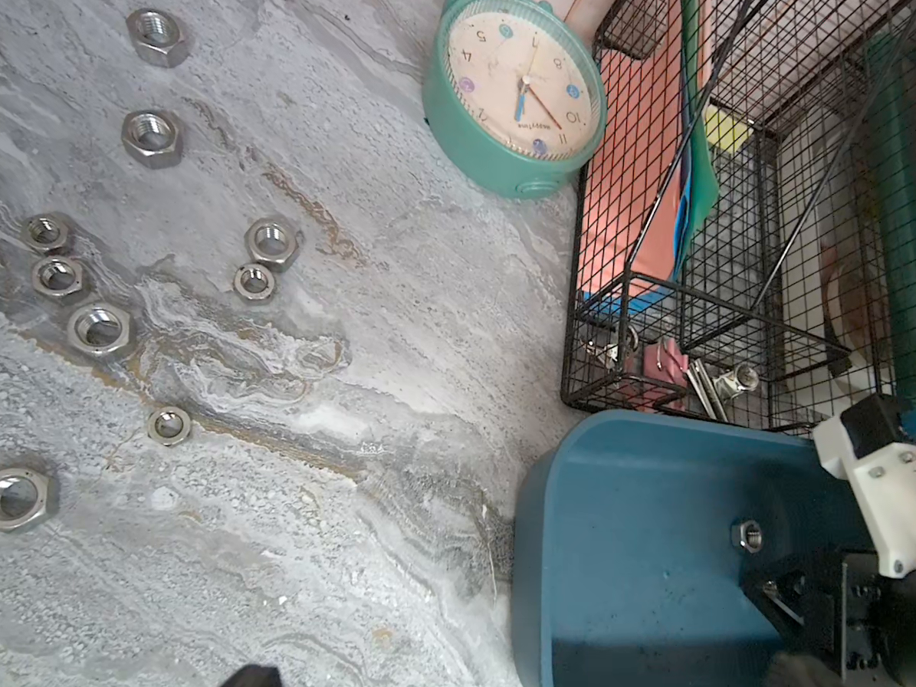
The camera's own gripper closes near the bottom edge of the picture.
To line up with the box at <638, 591>, the gripper must shift right.
